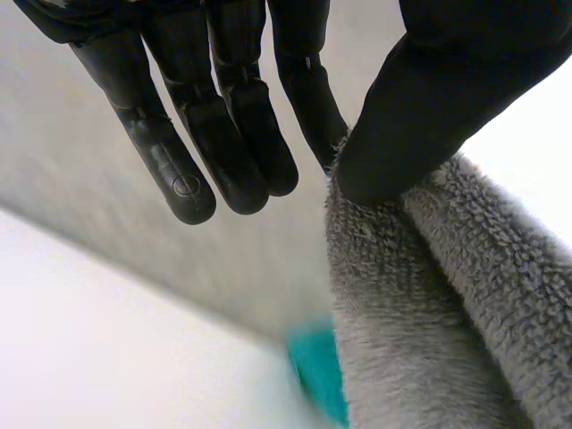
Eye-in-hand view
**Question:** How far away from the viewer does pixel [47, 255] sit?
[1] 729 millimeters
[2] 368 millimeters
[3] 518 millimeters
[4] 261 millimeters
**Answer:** 3

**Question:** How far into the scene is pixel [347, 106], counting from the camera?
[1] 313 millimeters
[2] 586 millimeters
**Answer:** 2

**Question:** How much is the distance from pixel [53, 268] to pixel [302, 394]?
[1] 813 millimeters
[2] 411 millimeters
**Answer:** 2

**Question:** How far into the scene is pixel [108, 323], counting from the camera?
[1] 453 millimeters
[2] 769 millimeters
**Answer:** 1

